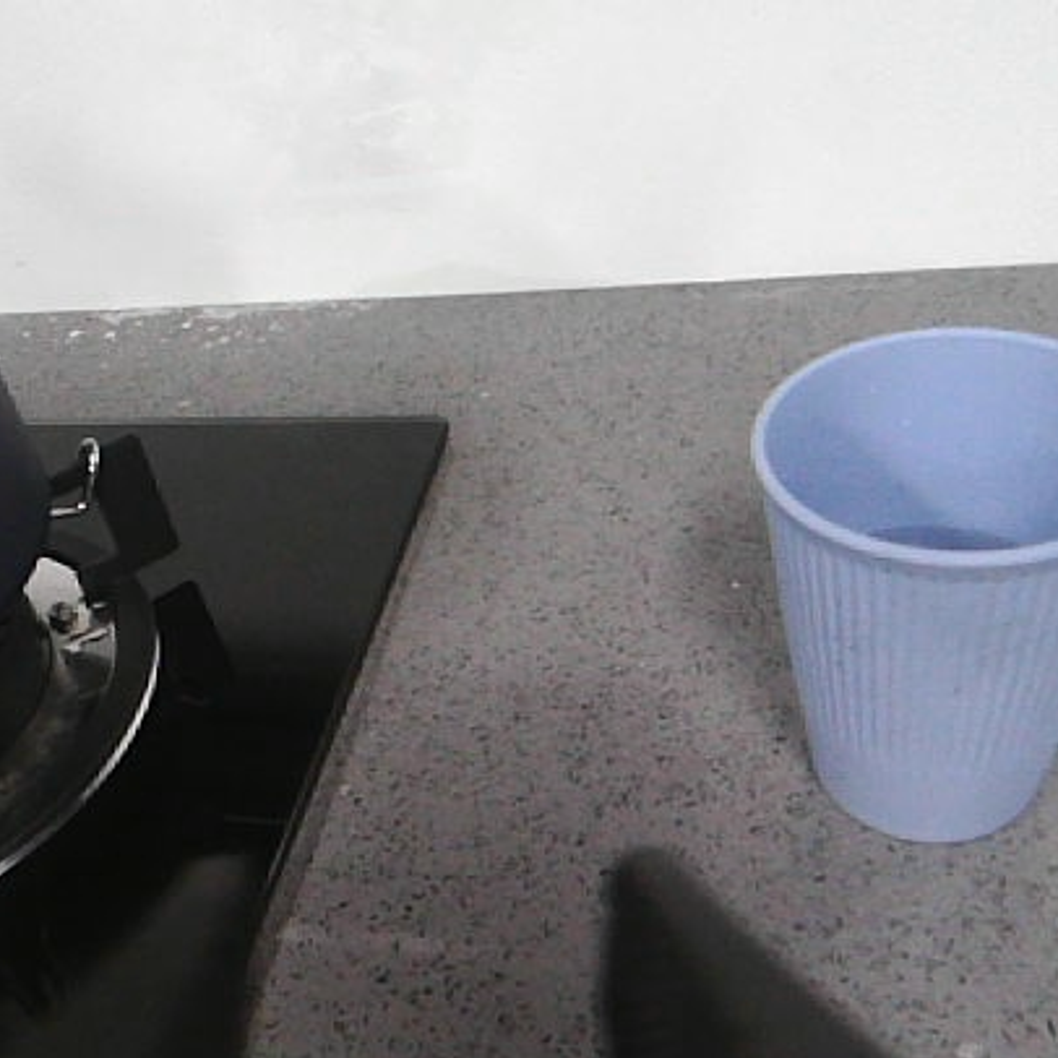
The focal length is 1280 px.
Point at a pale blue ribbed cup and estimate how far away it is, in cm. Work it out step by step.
Location: (968, 483)
Edge pixels: (824, 783), (1014, 332)
Size in pixels = sqrt((1014 - 824)**2 + (783 - 332)**2) = 489 px
Real size ~ 11.8 cm
Distance from the camera = focal length * real size / size in pixels = 1280 * 11.8 / 489 = 30.9 cm
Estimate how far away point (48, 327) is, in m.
0.610
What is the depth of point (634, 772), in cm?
35.8
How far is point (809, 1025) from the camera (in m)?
0.083
